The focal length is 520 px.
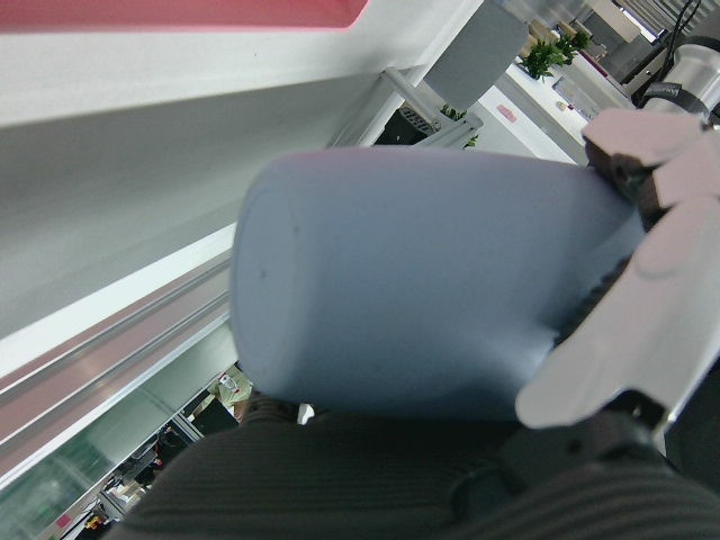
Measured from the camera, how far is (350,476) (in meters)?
0.095

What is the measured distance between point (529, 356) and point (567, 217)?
0.102ft

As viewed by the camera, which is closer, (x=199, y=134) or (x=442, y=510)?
(x=442, y=510)

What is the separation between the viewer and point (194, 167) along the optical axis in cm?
63.2

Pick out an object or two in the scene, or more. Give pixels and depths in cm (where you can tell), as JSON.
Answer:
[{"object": "box", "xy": [181, 12]}, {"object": "cup", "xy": [428, 293], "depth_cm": 10.6}]

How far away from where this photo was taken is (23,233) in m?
0.457

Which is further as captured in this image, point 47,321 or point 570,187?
point 47,321

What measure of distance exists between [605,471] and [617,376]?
0.017m

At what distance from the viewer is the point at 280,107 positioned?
2.321ft

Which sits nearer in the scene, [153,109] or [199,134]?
[153,109]

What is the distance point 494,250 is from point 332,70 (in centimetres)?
71.2

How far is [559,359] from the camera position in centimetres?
9.2

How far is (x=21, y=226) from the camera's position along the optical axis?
44.9 cm

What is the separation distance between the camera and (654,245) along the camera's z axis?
0.092 m

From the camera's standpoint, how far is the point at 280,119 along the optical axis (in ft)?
2.436

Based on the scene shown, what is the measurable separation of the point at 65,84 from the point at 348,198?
35.2cm

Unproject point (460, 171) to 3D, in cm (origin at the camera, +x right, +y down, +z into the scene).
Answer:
(2.2, -2.3, 11.5)

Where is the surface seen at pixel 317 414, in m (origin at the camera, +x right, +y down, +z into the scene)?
(-0.010, 0.033, 0.123)
